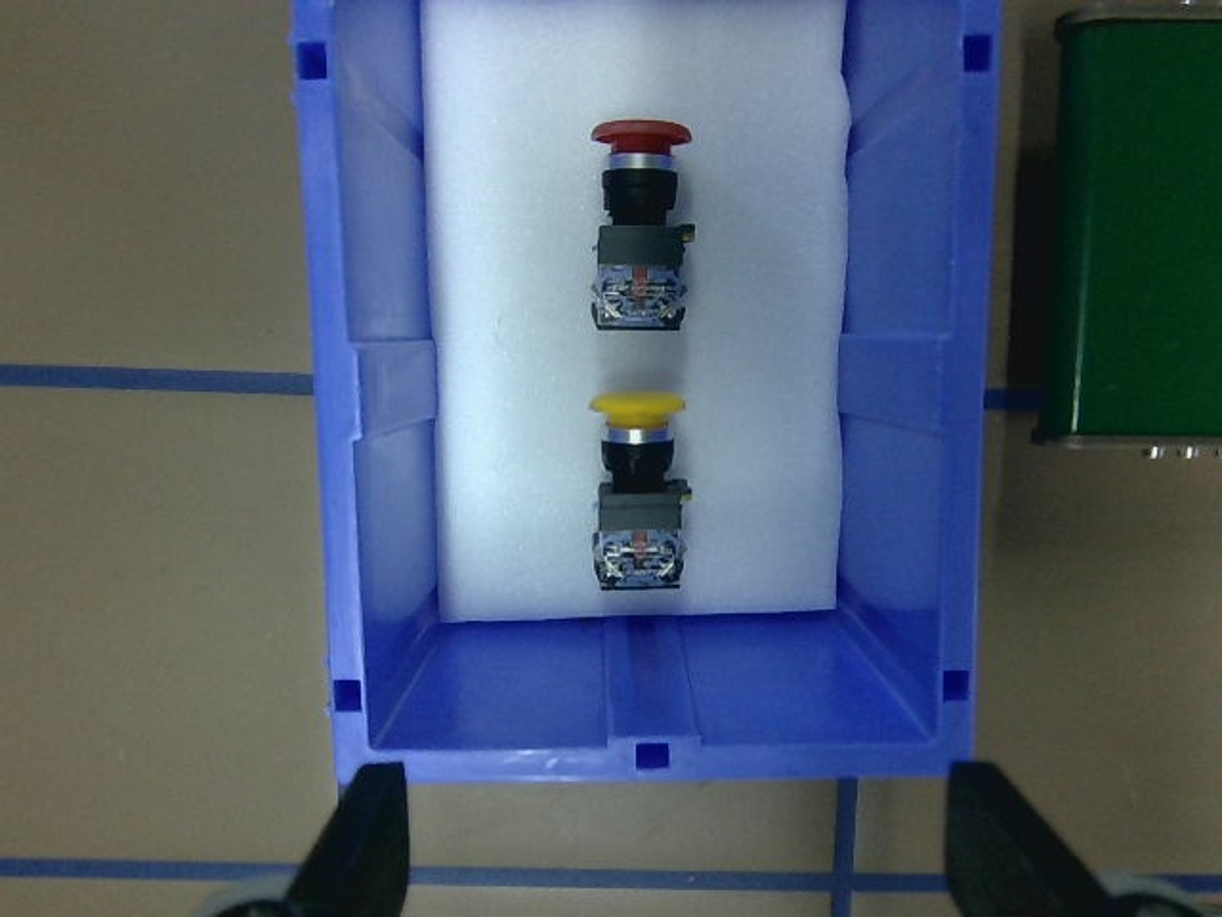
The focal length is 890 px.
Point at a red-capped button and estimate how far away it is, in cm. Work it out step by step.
Location: (634, 134)
Edge pixels: (592, 136), (690, 136)
Size in the image = 690 - 592 = 98 px
True size ≈ 3.7 cm
Distance = focal length · true size / size in the image = 890 · 3.7 / 98 = 33.6 cm
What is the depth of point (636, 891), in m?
0.435
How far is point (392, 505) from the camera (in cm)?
31.0
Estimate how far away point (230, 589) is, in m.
0.412
